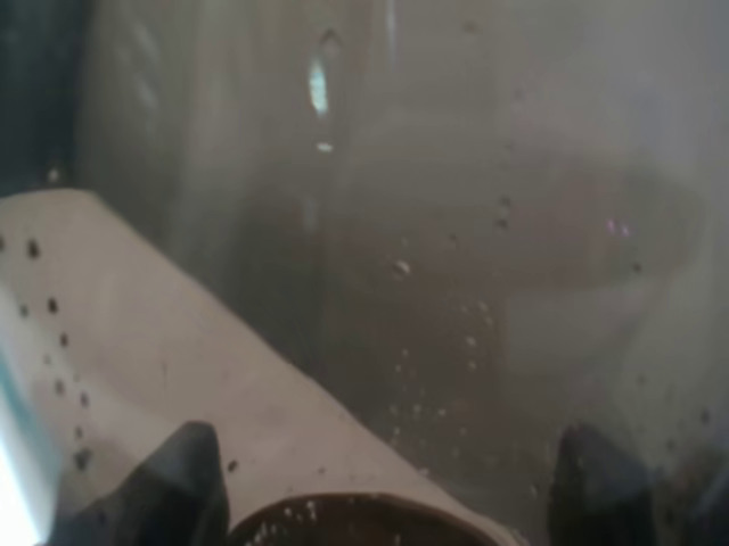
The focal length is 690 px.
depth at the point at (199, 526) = 4.1 in.
